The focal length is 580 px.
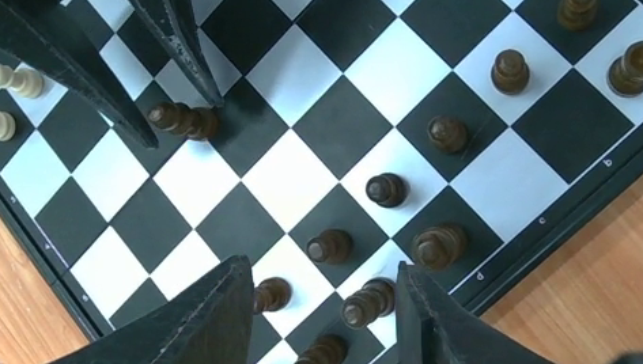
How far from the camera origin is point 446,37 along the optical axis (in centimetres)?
25.8

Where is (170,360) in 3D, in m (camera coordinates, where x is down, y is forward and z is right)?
(0.026, 0.084, -0.022)

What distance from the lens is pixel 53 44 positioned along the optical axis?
230 millimetres

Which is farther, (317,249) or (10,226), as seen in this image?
(10,226)

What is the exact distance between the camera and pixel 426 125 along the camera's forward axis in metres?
0.26

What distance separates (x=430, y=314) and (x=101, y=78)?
19.8 centimetres

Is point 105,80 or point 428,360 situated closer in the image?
point 428,360

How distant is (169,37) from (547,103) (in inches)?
6.26

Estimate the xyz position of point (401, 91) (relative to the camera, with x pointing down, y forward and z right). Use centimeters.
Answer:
(-4.1, 26.3, 3.6)

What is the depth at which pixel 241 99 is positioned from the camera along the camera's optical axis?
289 millimetres

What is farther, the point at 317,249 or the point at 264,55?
the point at 264,55

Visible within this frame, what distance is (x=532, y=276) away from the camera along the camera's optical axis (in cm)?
26.1

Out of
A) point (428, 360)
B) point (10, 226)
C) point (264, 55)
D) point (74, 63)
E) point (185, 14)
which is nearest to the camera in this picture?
point (428, 360)

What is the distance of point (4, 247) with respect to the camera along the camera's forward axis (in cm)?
36.1

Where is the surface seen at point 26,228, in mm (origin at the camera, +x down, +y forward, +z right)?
(26, 330, -164)

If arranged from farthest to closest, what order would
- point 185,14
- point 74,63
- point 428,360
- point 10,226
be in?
point 10,226 > point 185,14 > point 74,63 > point 428,360

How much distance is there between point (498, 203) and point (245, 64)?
5.41 inches

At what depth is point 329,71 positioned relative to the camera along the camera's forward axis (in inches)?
10.84

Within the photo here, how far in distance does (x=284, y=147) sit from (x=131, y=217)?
0.304 feet

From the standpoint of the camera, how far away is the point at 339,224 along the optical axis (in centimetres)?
27.0

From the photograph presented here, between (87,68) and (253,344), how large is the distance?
14.5 cm

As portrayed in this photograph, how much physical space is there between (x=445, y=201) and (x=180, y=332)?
0.18 meters

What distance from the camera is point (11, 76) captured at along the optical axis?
313 millimetres
